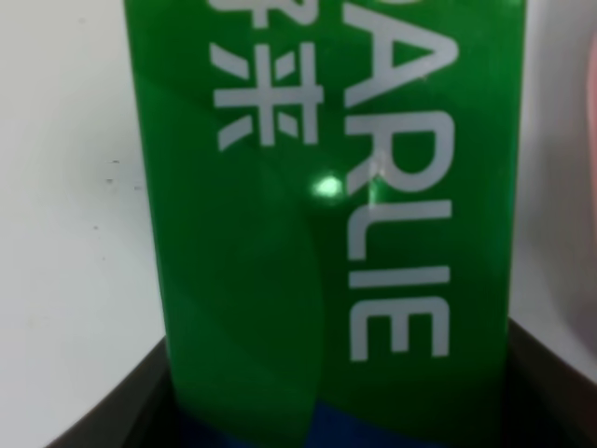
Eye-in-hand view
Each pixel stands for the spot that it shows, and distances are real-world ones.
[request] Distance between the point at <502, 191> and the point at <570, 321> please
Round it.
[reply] 9 cm.
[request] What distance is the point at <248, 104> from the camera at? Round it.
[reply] 8 cm.
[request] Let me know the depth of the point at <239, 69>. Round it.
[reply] 8 cm.
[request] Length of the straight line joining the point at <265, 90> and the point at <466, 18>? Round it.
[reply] 3 cm.
